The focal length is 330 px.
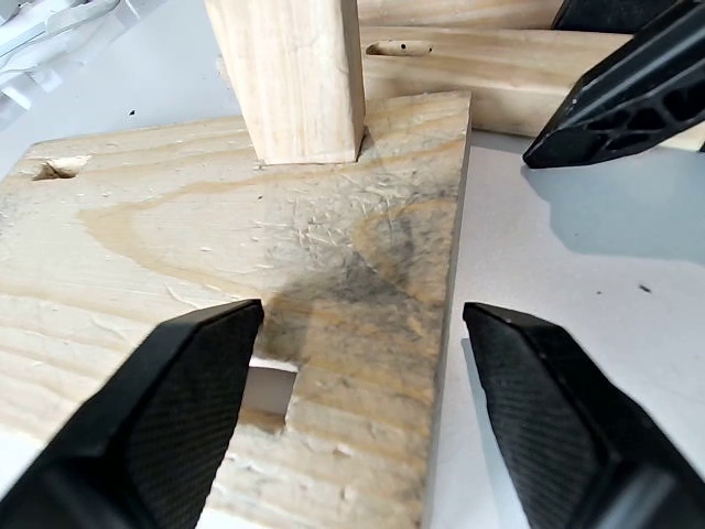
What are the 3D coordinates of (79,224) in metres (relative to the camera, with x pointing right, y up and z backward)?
(-0.115, 0.027, -0.137)

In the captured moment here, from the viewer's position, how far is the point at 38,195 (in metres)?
0.155

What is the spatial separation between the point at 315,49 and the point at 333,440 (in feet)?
0.362

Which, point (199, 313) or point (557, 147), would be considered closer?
point (199, 313)

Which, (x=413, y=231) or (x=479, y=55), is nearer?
(x=413, y=231)

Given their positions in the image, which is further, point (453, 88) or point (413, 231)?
point (453, 88)

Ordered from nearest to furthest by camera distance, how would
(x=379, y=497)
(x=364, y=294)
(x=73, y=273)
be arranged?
(x=379, y=497) → (x=364, y=294) → (x=73, y=273)

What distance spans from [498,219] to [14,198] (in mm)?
222

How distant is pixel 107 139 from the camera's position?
6.41 inches

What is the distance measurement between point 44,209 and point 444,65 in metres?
0.185

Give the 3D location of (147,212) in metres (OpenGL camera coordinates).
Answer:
(-0.083, 0.030, -0.130)

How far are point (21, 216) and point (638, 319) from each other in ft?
0.804

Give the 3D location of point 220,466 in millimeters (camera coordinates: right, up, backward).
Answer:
(-34, -43, -81)

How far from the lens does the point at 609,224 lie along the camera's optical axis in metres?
0.113

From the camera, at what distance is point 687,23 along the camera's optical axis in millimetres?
72

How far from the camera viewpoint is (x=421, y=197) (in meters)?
0.106

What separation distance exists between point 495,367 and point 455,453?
32mm

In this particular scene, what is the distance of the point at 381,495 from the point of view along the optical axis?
0.071 m

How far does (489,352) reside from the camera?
0.272 ft

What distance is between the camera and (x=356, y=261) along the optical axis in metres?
0.101

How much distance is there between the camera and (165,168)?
14.2 cm

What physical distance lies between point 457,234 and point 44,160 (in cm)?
20.8

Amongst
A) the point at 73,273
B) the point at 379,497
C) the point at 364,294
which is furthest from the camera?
the point at 73,273
